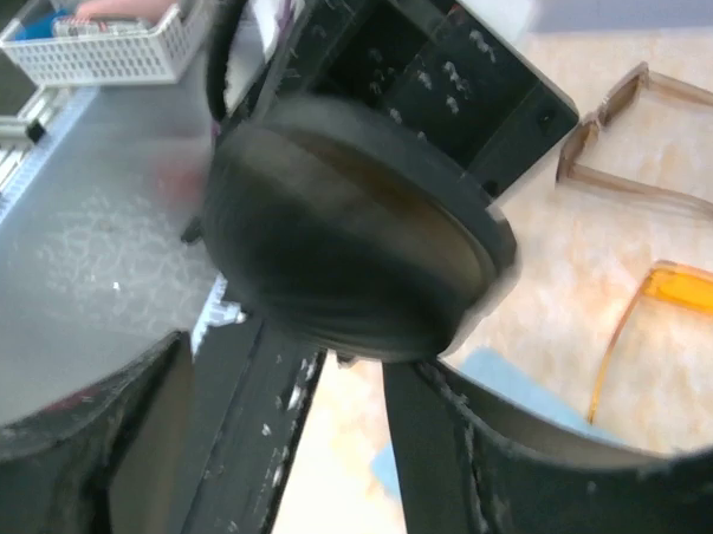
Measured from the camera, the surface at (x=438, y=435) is 9.2 cm away.
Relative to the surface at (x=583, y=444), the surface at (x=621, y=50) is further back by 53.8 cm.
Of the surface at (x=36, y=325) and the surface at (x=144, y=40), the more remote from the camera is the surface at (x=144, y=40).
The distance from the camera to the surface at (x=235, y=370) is 45.3 cm.
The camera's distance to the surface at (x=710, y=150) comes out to 51.7 cm.
